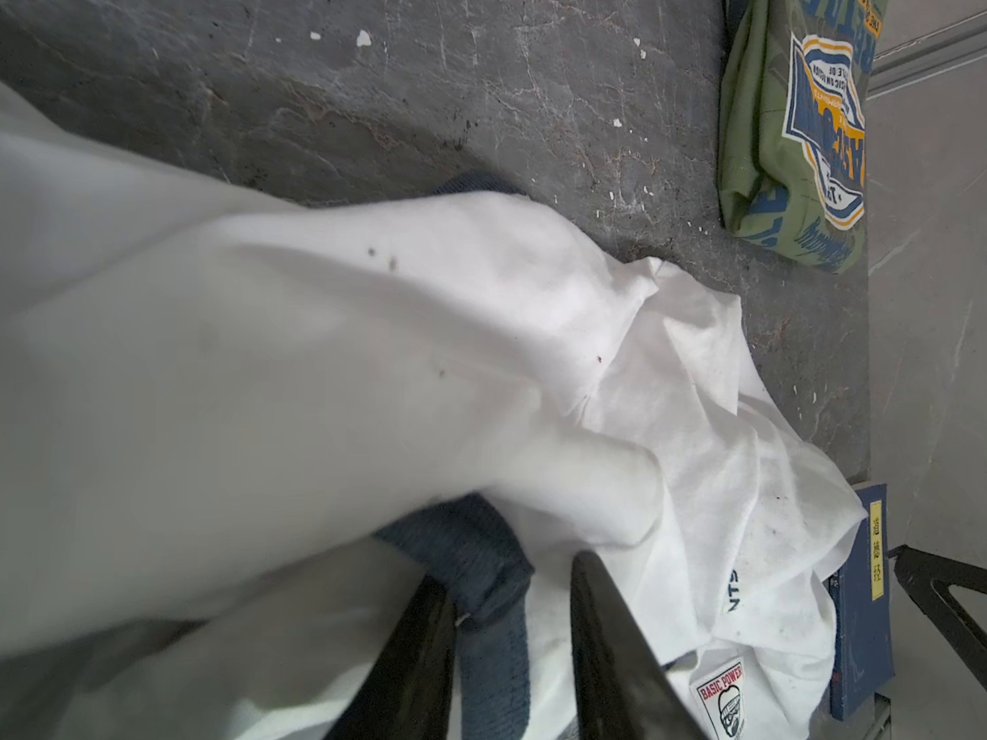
what sideways move puts the gripper in line with the white label at pixel x=722, y=690? (in cm) Right 11.6cm
Robot self-check: advance 20cm in gripper direction; still short of the white label at pixel x=722, y=690? (Y/N) N
